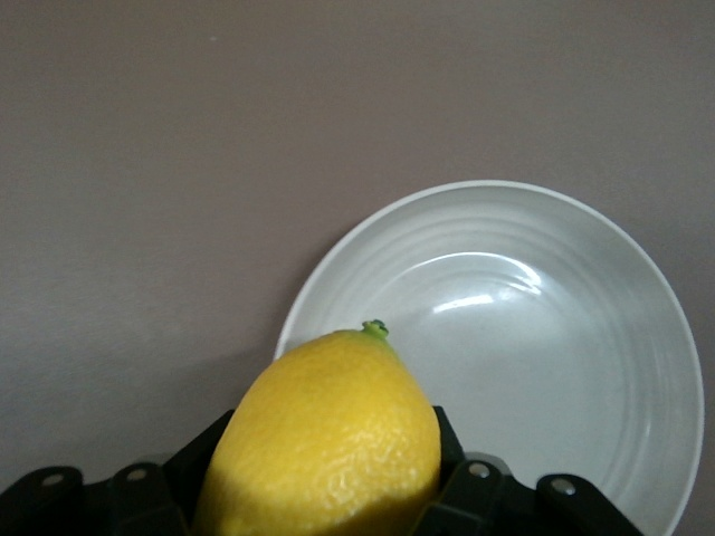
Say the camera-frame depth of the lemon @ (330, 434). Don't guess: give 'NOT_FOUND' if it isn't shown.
around 4.1 inches
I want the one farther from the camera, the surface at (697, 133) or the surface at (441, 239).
the surface at (697, 133)
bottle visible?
no
